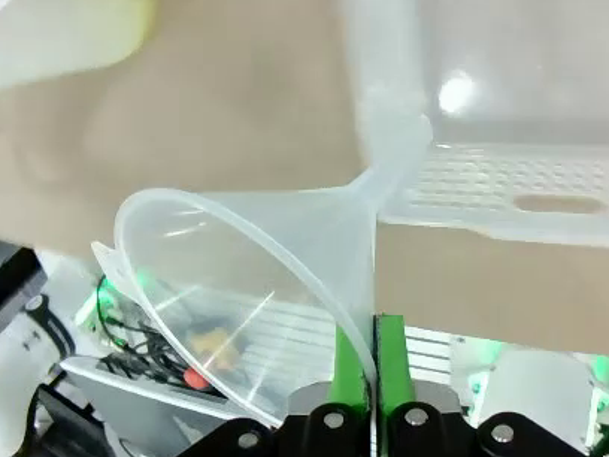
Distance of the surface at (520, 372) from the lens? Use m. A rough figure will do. It's about 0.59m away.
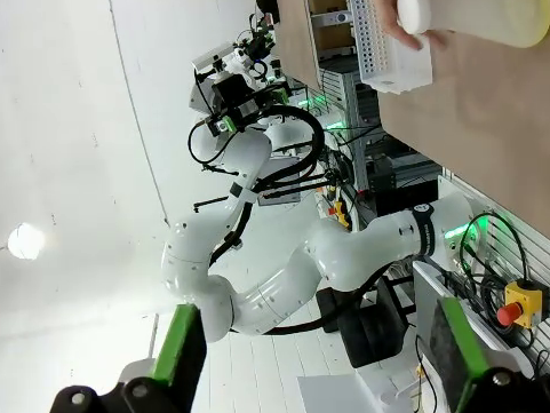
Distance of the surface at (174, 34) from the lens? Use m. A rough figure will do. It's about 4.12m away.
